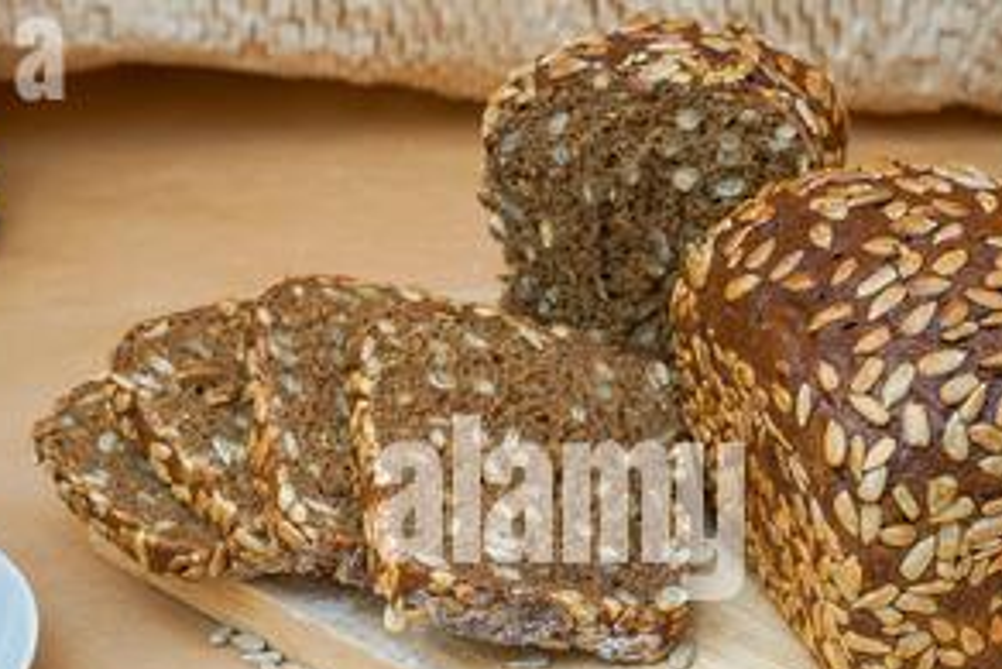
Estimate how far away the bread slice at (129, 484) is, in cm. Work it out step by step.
Edge pixels: (61, 395), (195, 579)
Real size ≈ 5.6 cm
Apparent size = √((195 − 61)² + (579 − 395)²) = 228 px
Focal length ≈ 4160 px
Distance from the camera = focal length × real size ÷ apparent size = 4160 × 5.6 ÷ 228 = 102.2 cm
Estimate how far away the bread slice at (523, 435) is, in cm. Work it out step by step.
Edge pixels: (515, 314), (515, 648)
Real size ≈ 7.9 cm
Apparent size = 648 − 314 = 334 px
Distance from the camera = focal length × real size ÷ apparent size = 4160 × 7.9 ÷ 334 = 98.4 cm
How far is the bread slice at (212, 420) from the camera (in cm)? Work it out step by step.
Edge pixels: (186, 308), (232, 572)
Real size ≈ 6.6 cm
Apparent size = √((232 − 186)² + (572 − 308)²) = 268 px
Distance from the camera = focal length × real size ÷ apparent size = 4160 × 6.6 ÷ 268 = 102.4 cm
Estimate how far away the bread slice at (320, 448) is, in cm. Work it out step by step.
Edge pixels: (338, 275), (289, 574)
Real size ≈ 7.3 cm
Apparent size = √((338 − 289)² + (574 − 275)²) = 303 px
Distance from the camera = focal length × real size ÷ apparent size = 4160 × 7.3 ÷ 303 = 100.2 cm
